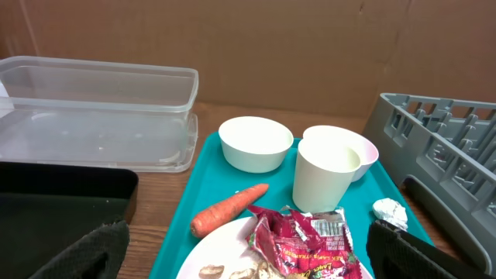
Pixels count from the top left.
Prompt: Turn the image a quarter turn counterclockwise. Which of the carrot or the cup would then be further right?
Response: the carrot

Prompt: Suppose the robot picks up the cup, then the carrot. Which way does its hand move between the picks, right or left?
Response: left

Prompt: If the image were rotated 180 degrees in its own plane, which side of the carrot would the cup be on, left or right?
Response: left

